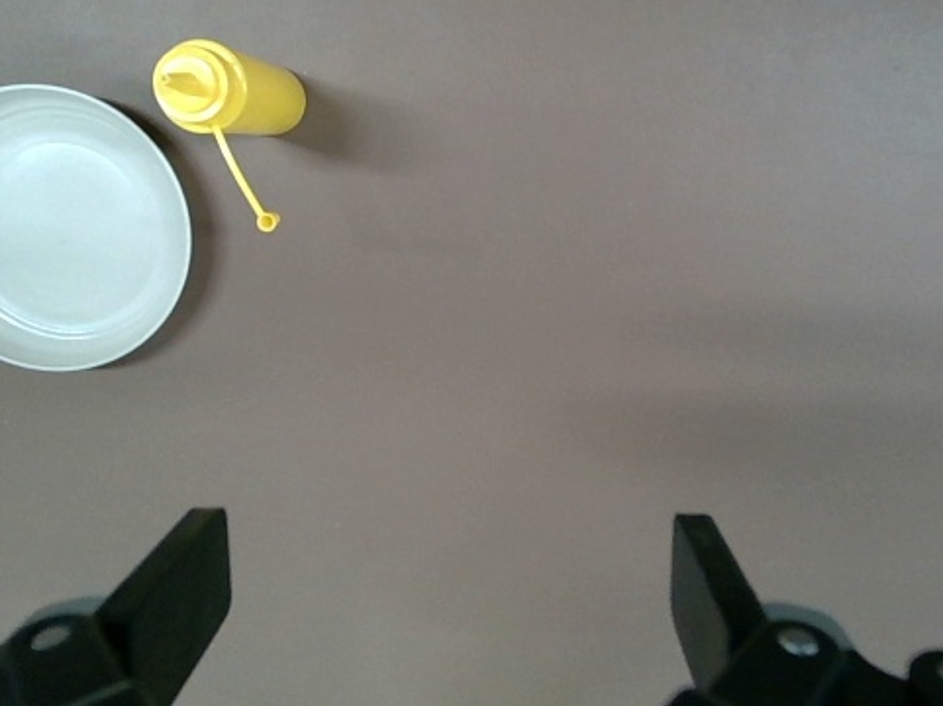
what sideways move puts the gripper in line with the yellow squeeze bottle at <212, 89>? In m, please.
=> left 0.138
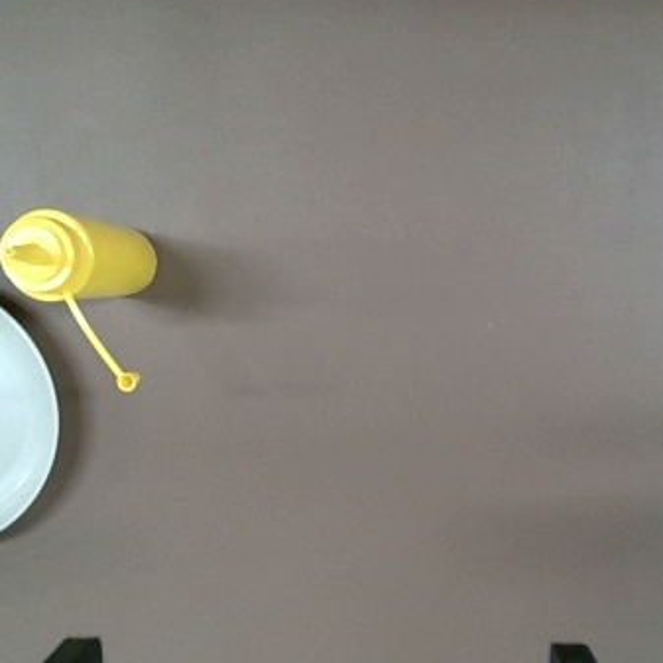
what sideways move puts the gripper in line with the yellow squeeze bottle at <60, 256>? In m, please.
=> left 0.155
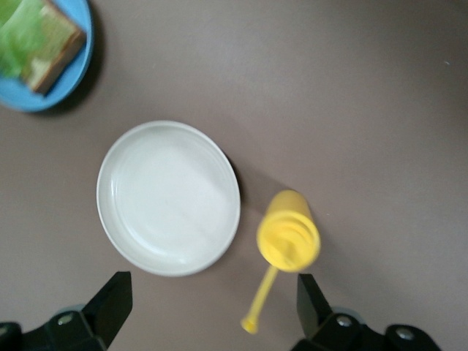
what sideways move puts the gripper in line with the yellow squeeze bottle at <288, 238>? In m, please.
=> right 0.050
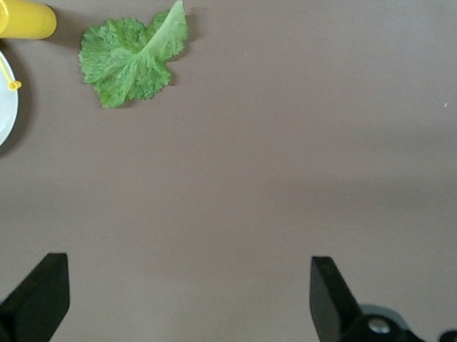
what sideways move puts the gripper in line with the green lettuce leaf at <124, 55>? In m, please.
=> left 0.111
